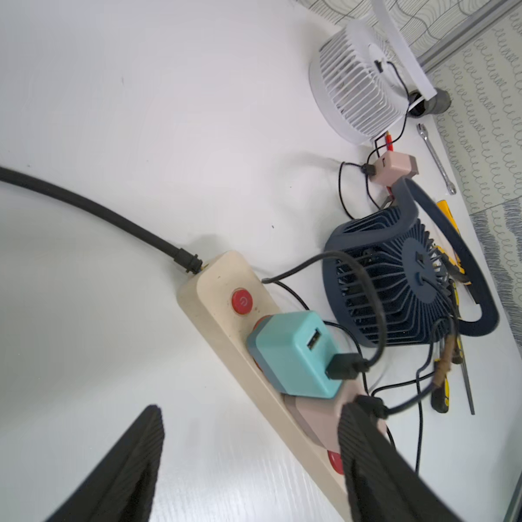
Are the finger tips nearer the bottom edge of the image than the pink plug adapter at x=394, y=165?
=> yes
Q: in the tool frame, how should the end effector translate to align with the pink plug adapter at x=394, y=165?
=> 18.3 cm to the right, then 1.4 cm up
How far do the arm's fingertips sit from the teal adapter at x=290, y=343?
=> 5.9 cm
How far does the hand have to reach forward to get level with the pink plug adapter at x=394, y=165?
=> 32.0 cm
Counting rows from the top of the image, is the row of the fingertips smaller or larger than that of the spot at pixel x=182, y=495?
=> smaller
